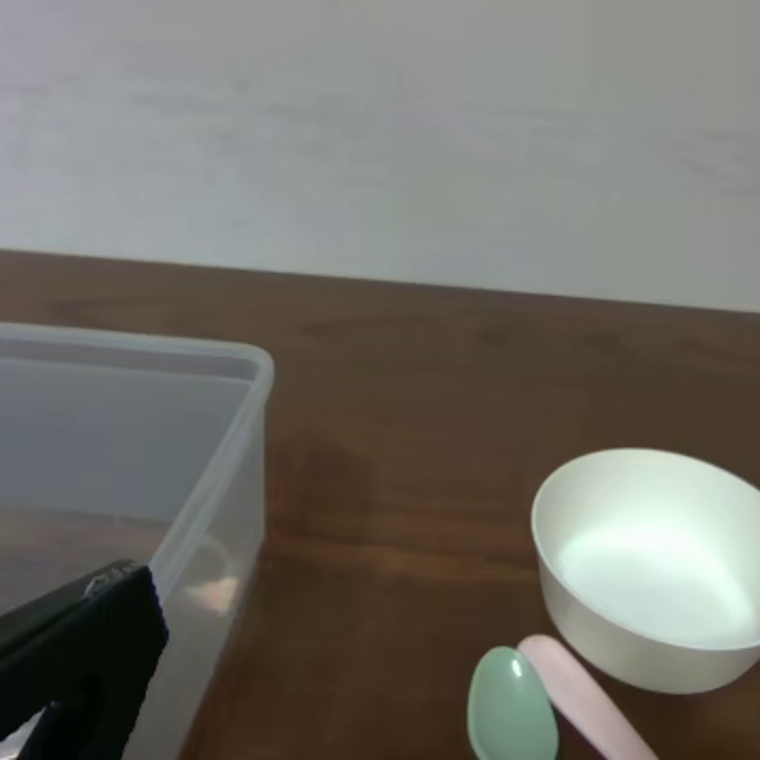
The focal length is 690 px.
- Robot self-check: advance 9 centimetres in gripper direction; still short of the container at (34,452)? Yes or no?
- yes
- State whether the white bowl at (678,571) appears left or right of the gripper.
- From what I can see, right.
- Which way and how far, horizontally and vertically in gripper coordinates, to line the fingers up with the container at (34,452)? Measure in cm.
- Aligning the claw with the container at (34,452) in the tool frame takes 21.3 centimetres left and 9.7 centimetres down.
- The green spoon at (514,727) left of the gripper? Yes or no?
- no
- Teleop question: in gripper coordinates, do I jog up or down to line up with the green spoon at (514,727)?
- Move the gripper down.
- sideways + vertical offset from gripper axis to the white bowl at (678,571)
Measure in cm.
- You'd move 9.8 centimetres right and 15.7 centimetres down.
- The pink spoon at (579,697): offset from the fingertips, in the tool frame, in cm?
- It's 4.0 centimetres right, 15.7 centimetres down and 12.2 centimetres forward in the gripper's frame.
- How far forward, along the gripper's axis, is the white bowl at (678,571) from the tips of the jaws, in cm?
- I'd say 19.8 centimetres.
